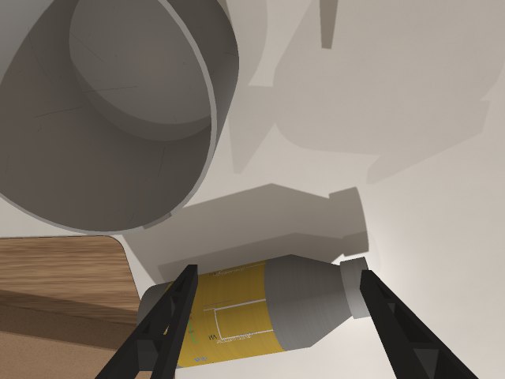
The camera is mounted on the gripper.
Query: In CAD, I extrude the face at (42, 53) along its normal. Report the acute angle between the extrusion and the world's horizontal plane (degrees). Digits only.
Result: 3
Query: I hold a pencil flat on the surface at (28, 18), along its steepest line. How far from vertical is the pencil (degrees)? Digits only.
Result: 3
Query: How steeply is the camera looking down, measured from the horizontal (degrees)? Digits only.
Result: 61
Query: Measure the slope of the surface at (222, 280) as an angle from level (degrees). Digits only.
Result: 87
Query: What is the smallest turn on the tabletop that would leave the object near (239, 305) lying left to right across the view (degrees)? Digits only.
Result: 20
